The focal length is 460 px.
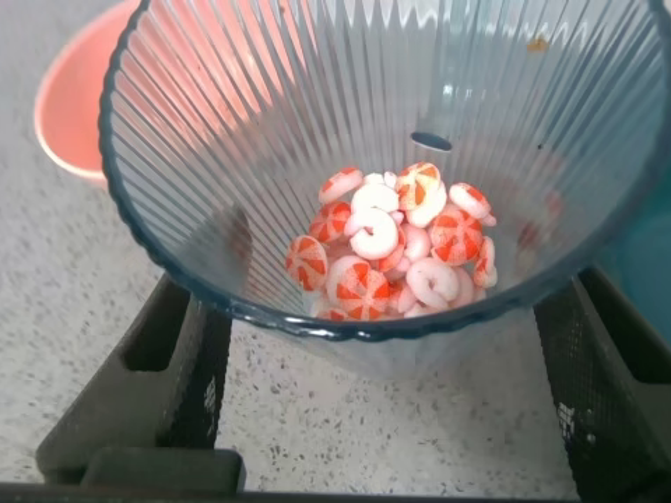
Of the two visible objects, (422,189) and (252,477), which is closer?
(422,189)

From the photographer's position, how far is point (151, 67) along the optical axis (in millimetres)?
105

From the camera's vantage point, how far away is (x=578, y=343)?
0.301 ft

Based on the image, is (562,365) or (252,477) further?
(252,477)

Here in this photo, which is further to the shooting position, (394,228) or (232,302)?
(394,228)

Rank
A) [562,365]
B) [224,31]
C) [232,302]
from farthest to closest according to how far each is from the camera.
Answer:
[224,31] > [562,365] > [232,302]

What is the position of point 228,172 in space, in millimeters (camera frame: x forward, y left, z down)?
(127, 30, -22)

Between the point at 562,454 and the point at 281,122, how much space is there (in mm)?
184

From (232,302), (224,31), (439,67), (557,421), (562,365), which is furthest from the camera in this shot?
(557,421)

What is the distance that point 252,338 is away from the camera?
0.254m

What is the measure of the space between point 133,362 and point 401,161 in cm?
11.4

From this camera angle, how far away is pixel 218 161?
12.4cm

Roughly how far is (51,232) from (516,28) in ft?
1.067

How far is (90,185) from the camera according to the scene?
33.7cm

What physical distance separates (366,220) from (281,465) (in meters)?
0.147

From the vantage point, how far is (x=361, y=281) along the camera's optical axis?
0.132 m

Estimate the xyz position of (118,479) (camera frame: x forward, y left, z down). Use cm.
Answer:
(6.1, 2.9, 3.1)

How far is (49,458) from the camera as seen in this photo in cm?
6.4

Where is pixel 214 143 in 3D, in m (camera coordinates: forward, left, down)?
(0.122, 0.032, -0.029)

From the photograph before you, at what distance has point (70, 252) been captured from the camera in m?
0.311

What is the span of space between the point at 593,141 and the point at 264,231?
9.0 centimetres

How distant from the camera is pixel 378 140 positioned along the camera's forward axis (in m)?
0.160

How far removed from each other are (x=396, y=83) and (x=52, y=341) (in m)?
0.262
